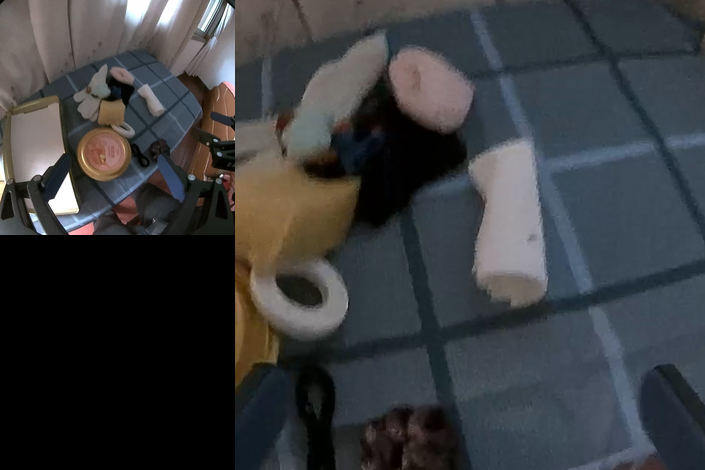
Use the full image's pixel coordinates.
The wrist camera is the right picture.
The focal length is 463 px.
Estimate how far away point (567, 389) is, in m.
0.26
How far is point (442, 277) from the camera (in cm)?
29.6
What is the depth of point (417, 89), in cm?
31.8
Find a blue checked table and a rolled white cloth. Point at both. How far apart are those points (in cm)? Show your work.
Blue checked table: pixel (682, 202), depth ≈ 31.4 cm
Rolled white cloth: pixel (509, 225), depth ≈ 27.4 cm
Gap across the image ≈ 13.6 cm
Depth gap = 31.4 − 27.4 = 4.0 cm
Distance = √(gap across the image² + depth gap²) = √(13.6² + 4.0²) = 14.2 cm
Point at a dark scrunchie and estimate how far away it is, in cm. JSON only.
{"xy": [408, 444], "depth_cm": 22.2}
